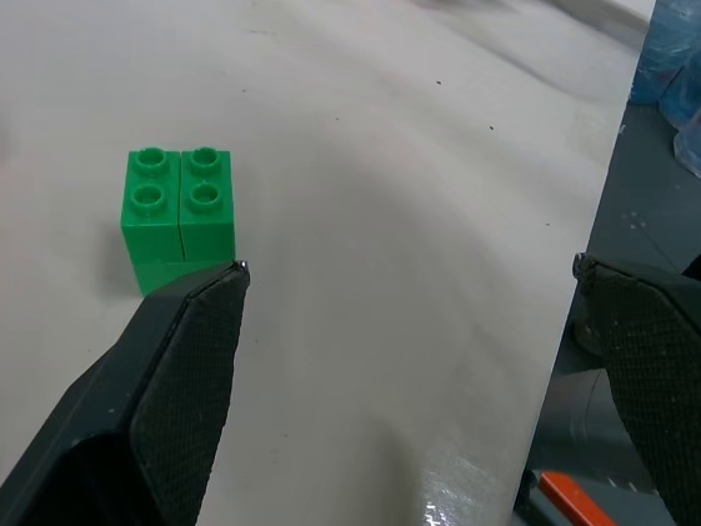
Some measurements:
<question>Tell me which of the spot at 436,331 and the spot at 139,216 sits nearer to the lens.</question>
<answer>the spot at 139,216</answer>
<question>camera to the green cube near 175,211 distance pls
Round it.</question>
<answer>approximately 14 centimetres</answer>
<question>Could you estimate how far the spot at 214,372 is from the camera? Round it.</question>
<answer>approximately 8 centimetres</answer>
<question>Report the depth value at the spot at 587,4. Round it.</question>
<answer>approximately 38 centimetres</answer>
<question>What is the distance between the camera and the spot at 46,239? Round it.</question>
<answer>approximately 17 centimetres</answer>
